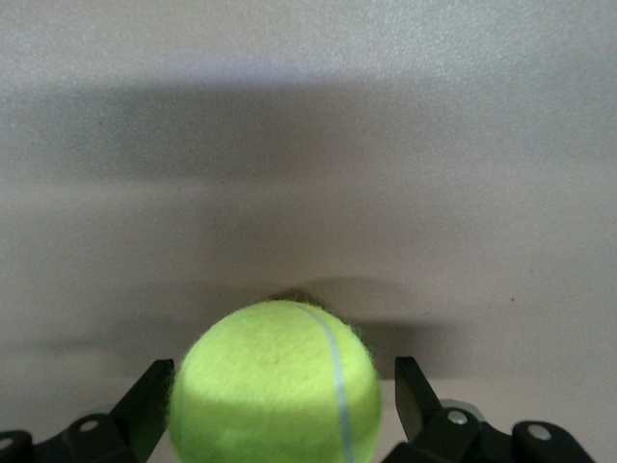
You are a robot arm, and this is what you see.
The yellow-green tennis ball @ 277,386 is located 5.9 cm from the end effector's fingertips.
